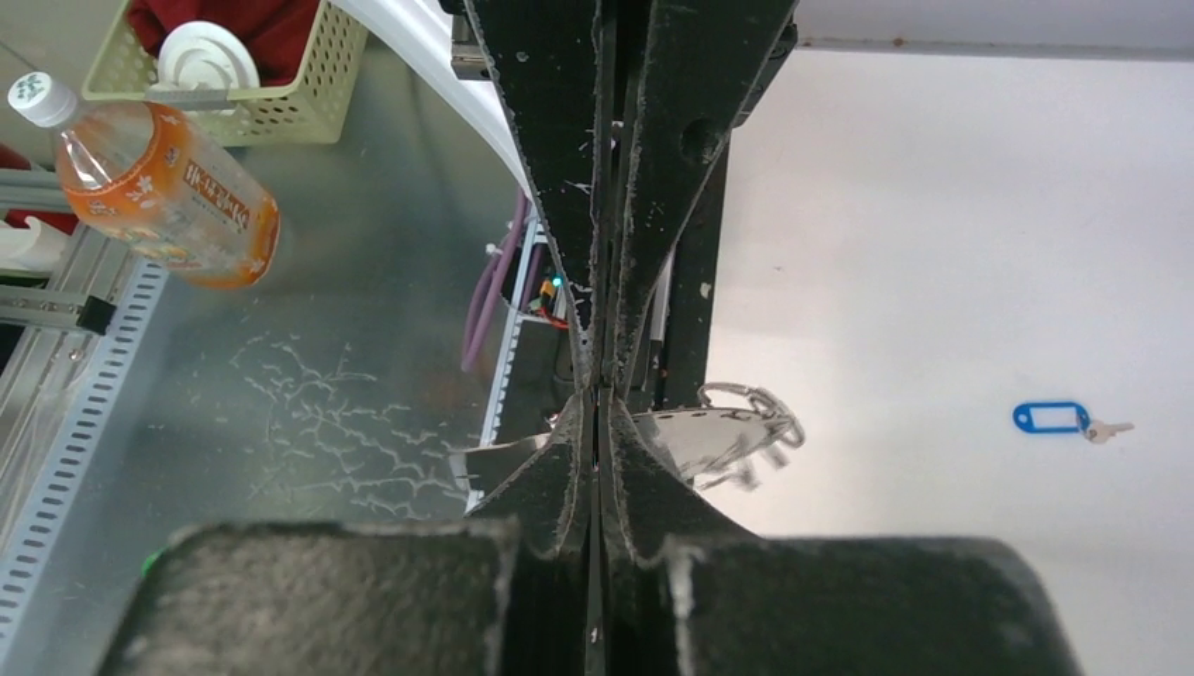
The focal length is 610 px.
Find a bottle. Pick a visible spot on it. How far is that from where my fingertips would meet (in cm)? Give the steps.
Where the fingertips would meet: pixel (595, 407), depth ≈ 14.9 cm
Bottle: pixel (155, 183), depth ≈ 41.9 cm
Ahead = object depth − fingertip depth = 41.9 − 14.9 = 27.0 cm
Right of the fingertips ≈ -31.0 cm
Down from the fingertips ≈ -12.4 cm
Total distance = √(ahead² + right² + down²) = √(27.0² + (-31.0)² + (-12.4)²) = 42.9 cm
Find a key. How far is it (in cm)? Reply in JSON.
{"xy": [1100, 430], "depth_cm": 42.2}
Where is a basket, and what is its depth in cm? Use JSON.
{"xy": [292, 113], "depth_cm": 54.3}
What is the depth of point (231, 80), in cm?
57.2
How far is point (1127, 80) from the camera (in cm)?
51.6
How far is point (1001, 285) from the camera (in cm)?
46.7
